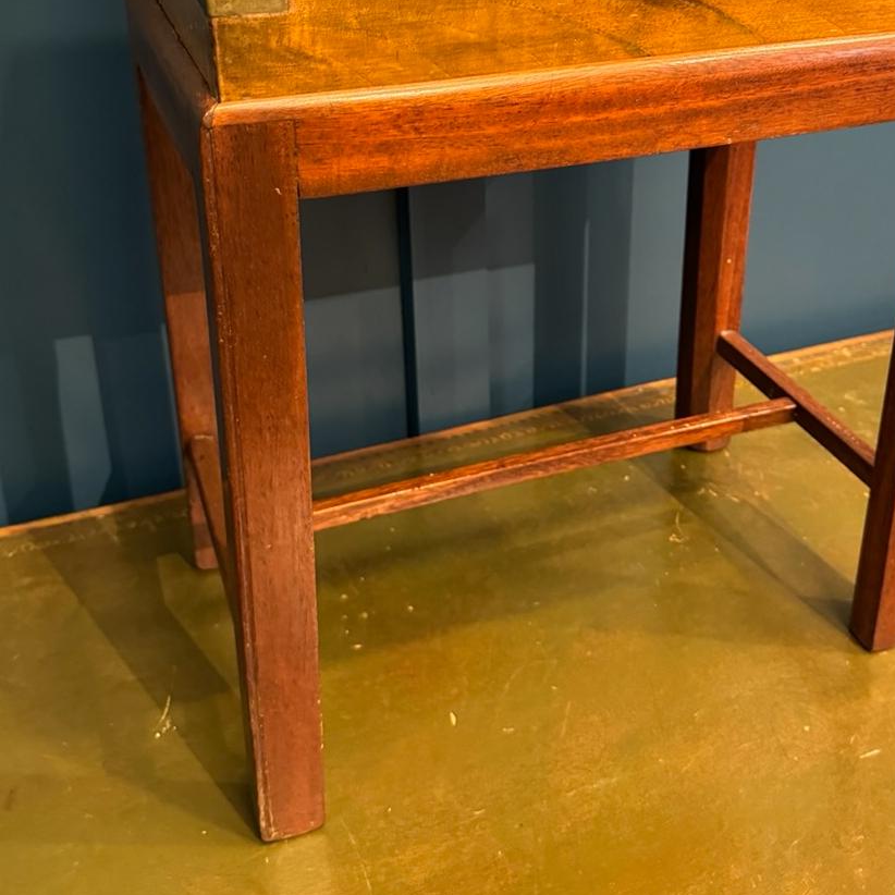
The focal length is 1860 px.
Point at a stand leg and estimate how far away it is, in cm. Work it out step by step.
Pixel: (264, 462)
Opposite edges: (247, 126), (292, 836)
Span in pixels = sqrt((292 - 247)^2 + (836 - 126)^2) = 711 px
Physical span: about 32.9 cm
Depth = focal length * physical span / span in pixels = 1860 * 32.9 / 711 = 86.1 cm
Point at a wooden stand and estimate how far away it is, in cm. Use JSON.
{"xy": [506, 139], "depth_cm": 84.9}
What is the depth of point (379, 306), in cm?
123.8
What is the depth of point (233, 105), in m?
0.799
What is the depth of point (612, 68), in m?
0.861
